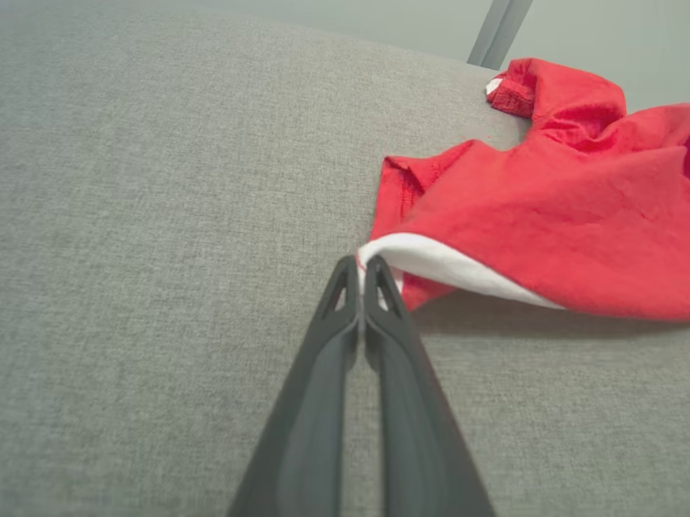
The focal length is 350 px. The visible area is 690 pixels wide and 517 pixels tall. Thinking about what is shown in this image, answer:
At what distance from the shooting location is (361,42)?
0.338 meters

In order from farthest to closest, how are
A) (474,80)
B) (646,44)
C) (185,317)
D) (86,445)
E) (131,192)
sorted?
(646,44), (474,80), (131,192), (185,317), (86,445)

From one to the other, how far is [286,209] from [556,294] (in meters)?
0.125

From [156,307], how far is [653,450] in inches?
8.16

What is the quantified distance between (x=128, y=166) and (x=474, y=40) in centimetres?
68.5

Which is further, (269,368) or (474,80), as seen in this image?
(474,80)

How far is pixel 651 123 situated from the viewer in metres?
0.240

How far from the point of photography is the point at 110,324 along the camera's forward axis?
123 mm

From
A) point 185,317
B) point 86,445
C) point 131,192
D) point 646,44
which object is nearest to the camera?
point 86,445

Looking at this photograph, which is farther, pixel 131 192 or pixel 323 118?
pixel 323 118

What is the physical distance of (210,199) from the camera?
16.3 cm

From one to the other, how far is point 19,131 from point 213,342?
157 millimetres

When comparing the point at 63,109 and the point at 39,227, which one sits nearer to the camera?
the point at 39,227

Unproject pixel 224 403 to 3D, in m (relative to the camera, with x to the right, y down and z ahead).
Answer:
(-0.040, 0.049, 0.118)

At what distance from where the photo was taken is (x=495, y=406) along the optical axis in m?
0.136

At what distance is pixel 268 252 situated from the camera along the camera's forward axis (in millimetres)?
152

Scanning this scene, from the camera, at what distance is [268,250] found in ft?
0.501

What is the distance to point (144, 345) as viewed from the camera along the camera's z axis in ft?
0.402

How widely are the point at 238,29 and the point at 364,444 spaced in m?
0.335

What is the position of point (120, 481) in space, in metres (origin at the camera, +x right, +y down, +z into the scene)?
(-0.067, 0.066, 0.102)

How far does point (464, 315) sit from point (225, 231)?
4.40 inches

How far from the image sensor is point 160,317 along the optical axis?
0.128 metres

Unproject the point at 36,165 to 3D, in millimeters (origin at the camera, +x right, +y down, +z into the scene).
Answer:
(-143, -43, 157)
